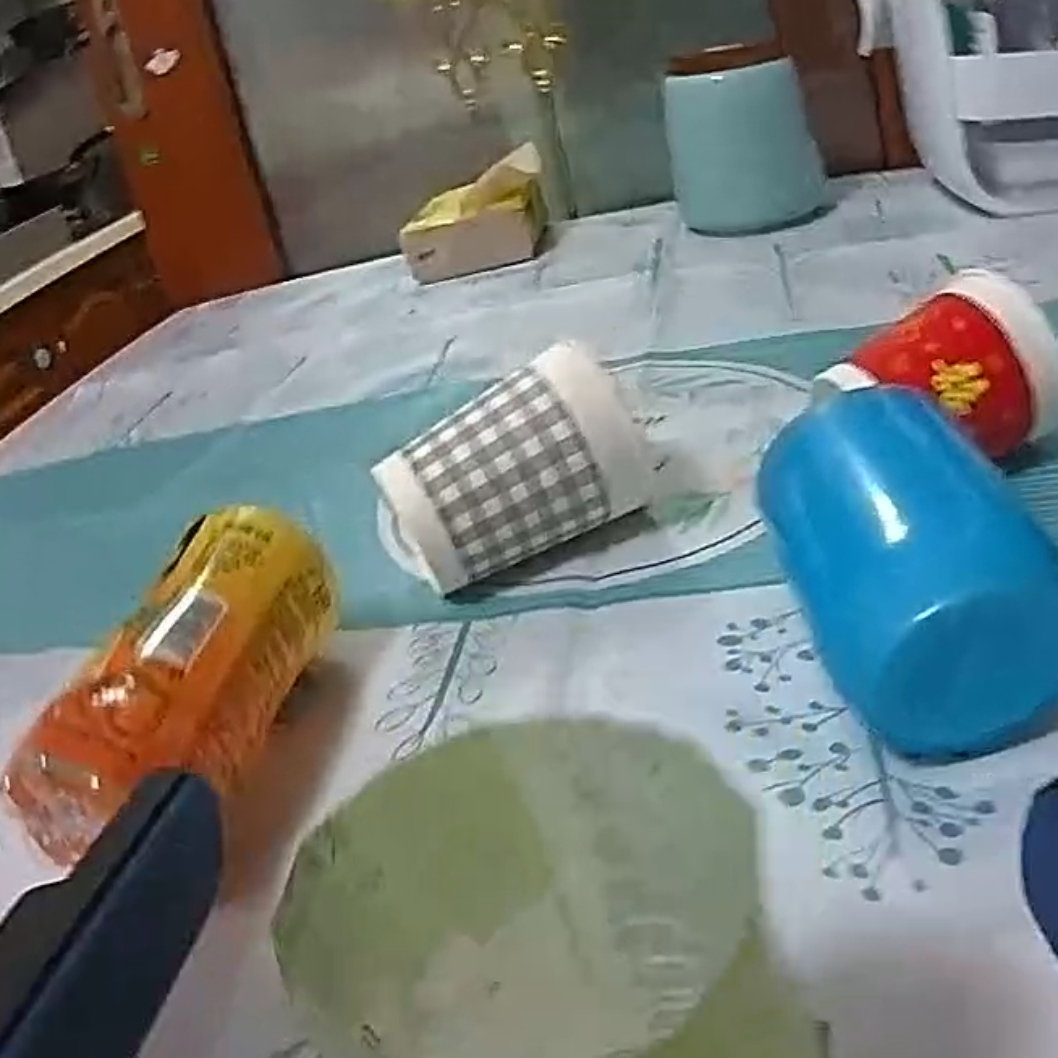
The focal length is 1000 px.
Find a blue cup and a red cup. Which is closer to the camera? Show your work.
Blue cup: pixel (945, 610), depth ≈ 22.4 cm
Red cup: pixel (981, 347), depth ≈ 33.6 cm
Depths: 22.4 < 33.6
Closer: blue cup
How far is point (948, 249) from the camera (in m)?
0.612
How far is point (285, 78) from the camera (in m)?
0.890
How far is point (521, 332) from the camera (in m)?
0.627
